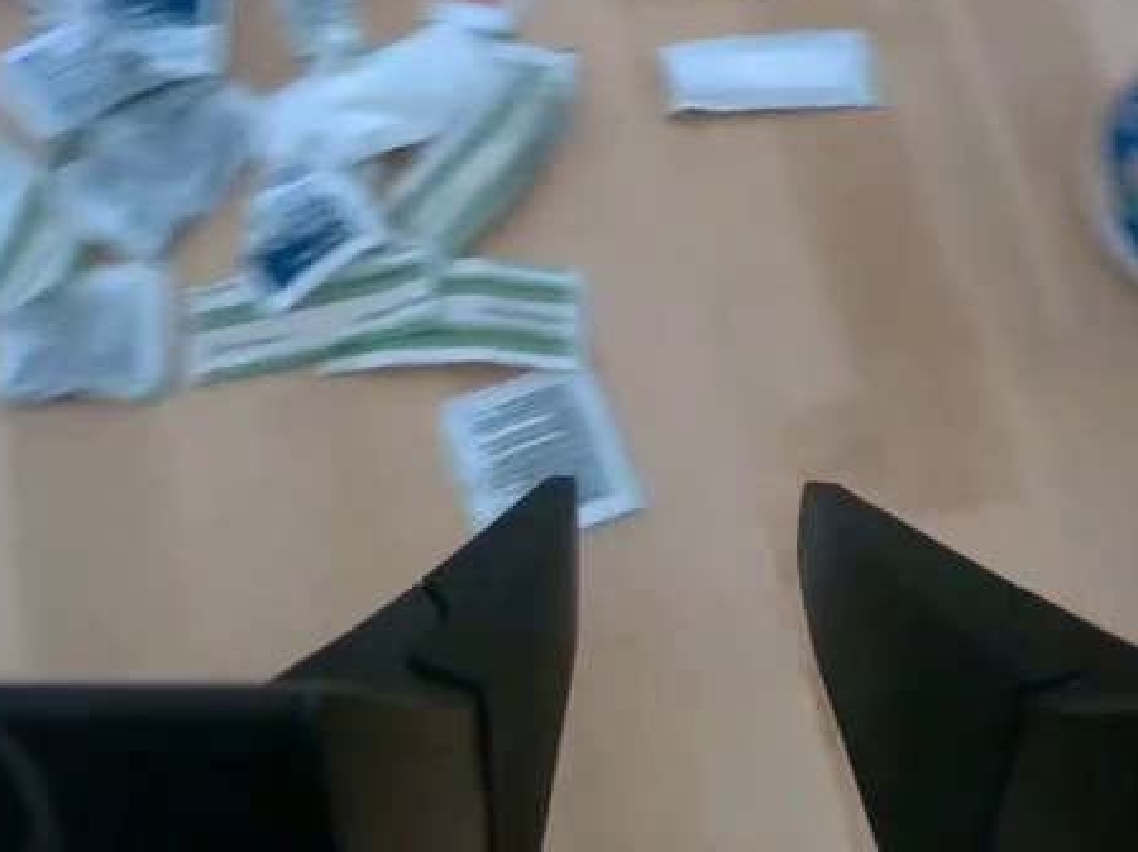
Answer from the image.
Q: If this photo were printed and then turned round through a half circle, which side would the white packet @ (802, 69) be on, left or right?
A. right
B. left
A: B.
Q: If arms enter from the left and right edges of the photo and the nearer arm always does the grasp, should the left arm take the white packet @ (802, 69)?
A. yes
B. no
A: B.
